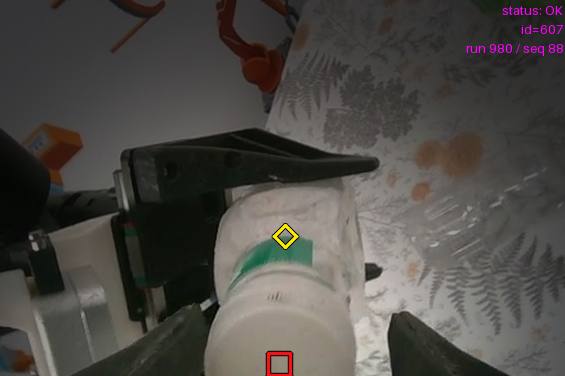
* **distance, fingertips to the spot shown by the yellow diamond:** 0.04m
